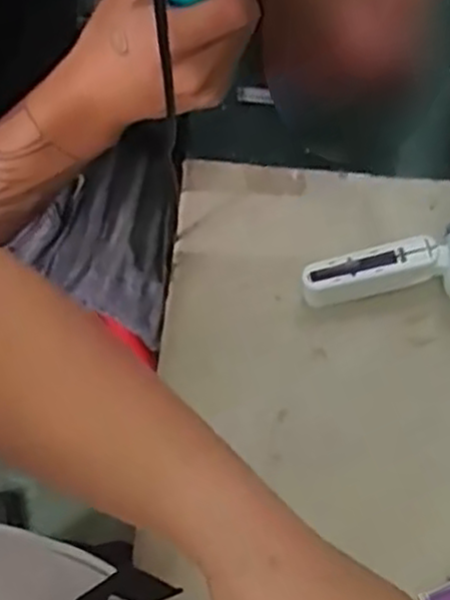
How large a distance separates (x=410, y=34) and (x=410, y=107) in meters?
0.059

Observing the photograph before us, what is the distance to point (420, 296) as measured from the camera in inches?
23.06

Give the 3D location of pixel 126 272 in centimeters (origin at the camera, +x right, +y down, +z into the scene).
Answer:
(-9.7, -2.3, 78.9)

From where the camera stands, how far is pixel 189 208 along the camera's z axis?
0.639 meters

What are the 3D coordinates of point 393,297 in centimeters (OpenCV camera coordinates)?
(13.3, -0.1, 59.0)

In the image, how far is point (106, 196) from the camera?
805 millimetres

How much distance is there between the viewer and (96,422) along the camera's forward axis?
0.287 metres

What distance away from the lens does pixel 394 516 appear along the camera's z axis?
538mm

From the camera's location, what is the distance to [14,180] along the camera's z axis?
55.5 centimetres

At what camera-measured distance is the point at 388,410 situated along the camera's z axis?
56.5 cm

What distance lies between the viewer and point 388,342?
0.580 m

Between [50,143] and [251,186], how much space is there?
0.174 metres

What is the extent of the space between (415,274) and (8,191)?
0.989 feet

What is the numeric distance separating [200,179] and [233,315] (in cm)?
12.0

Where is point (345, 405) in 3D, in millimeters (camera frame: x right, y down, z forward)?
(93, 81, 569)

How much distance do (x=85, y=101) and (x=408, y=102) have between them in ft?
0.797

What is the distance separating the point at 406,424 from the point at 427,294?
0.103 metres

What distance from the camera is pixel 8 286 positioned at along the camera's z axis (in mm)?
290
